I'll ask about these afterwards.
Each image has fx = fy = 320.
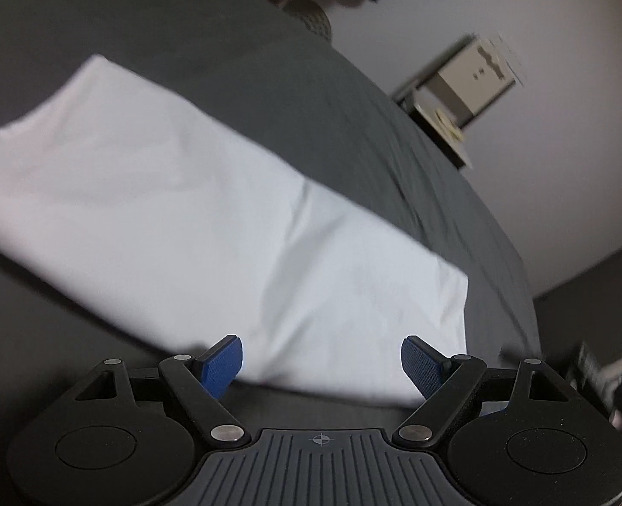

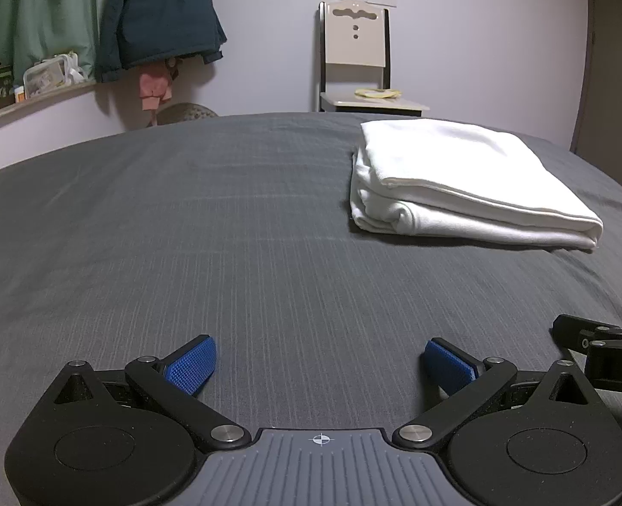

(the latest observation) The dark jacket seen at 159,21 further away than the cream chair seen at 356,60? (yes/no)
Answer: no
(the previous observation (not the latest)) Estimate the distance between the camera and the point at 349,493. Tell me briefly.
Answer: The camera is 0.04 meters from the point at 349,493.
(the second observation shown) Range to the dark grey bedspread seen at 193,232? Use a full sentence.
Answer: The dark grey bedspread seen at 193,232 sits about 0.23 meters away.
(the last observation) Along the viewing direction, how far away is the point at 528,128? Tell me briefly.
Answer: Estimated at 1.71 meters.
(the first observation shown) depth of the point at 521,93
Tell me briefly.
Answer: Close to 1.42 meters.
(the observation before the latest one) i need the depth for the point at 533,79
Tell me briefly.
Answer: 1.34 meters, roughly.
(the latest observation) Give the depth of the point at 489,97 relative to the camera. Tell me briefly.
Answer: Roughly 1.59 meters.
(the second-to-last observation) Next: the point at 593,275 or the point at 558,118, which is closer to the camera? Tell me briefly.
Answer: The point at 558,118, by the look of it.
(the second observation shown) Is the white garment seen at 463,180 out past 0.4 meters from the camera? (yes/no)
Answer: no
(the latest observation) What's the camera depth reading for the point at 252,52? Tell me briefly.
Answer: The point at 252,52 sits about 1.40 meters away.
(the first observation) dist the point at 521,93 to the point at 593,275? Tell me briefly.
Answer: Around 1.66 meters.
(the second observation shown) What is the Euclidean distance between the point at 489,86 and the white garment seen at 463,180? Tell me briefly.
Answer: Roughly 1.91 meters.
